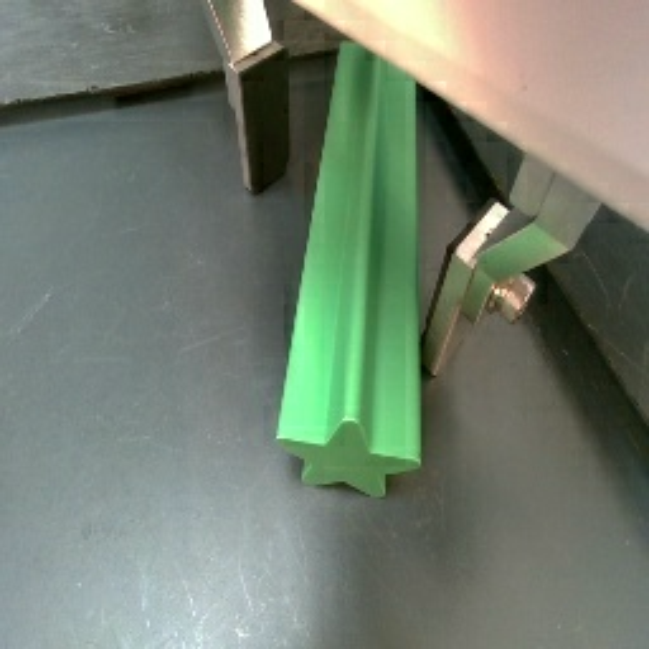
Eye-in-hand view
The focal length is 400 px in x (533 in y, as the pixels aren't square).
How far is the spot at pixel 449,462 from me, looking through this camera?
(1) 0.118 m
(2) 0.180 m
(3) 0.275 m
(1)
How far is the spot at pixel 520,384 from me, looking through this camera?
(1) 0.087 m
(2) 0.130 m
(2)
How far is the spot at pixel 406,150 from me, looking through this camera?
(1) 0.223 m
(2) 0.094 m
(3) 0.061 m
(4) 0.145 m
(4)
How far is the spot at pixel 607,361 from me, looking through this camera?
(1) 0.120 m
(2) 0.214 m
(1)
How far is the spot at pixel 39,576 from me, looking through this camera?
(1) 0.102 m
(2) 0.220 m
(1)
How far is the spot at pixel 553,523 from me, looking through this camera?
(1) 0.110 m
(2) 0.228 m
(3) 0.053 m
(1)
